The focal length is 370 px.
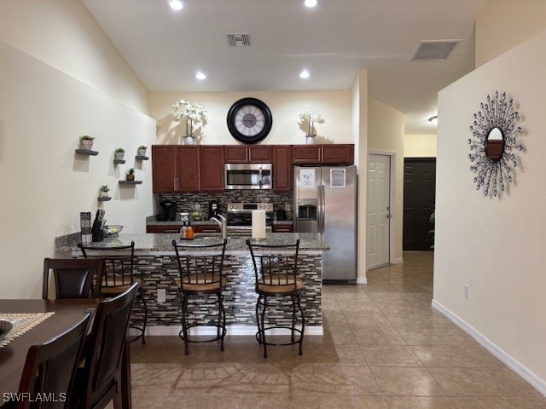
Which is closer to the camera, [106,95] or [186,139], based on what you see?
[106,95]

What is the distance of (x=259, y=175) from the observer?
18.9 feet

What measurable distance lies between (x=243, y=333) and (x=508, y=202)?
8.50 feet

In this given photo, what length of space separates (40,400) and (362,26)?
4446 millimetres

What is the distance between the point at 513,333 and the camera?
288 cm

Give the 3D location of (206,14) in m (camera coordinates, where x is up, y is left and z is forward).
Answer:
(2.11, 0.74, 4.08)

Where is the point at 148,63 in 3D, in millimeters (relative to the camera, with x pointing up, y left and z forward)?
(1978, 1751, 5172)

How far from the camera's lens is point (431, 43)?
4465mm

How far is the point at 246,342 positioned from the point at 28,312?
6.18ft

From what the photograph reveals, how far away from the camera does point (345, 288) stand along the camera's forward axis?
522cm

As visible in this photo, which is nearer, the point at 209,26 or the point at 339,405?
the point at 339,405

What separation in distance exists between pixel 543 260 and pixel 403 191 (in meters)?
4.93

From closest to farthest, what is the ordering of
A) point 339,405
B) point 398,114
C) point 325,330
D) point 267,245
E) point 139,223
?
point 339,405, point 267,245, point 325,330, point 139,223, point 398,114

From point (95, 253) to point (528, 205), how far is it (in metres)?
3.66

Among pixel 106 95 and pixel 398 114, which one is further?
pixel 398 114

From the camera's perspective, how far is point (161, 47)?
4.78 metres

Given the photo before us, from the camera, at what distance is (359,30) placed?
4.33 metres

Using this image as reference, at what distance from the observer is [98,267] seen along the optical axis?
2.48m

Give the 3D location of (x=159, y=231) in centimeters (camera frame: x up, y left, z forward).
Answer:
(-40, 169, 550)

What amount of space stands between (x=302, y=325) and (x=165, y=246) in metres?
1.43

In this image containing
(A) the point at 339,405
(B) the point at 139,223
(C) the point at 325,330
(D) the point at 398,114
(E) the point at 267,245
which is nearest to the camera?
(A) the point at 339,405

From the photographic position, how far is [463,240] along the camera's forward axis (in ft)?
12.0

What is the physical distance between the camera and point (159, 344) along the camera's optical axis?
3.40m
